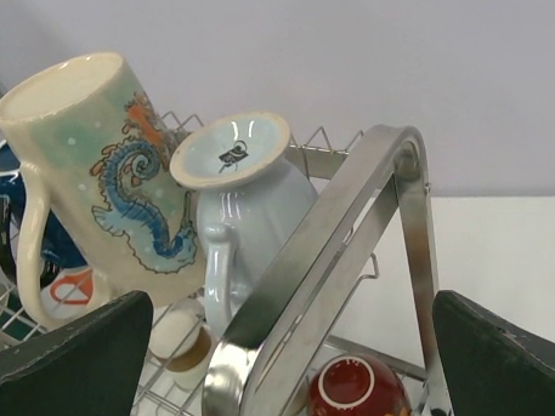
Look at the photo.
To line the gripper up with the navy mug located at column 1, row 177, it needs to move 20 cm to the left.
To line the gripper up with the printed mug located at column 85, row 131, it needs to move 10 cm to the left.
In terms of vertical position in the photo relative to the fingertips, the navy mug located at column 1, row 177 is further up.
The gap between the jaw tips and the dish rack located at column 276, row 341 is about 4 cm.
